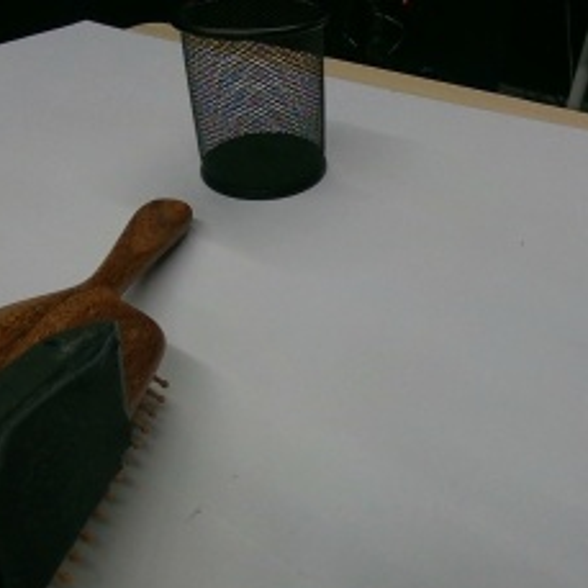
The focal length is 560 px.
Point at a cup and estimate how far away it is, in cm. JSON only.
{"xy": [252, 39], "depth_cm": 28.0}
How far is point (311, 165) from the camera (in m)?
0.347
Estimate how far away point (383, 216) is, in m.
0.328
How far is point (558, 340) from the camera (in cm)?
25.1
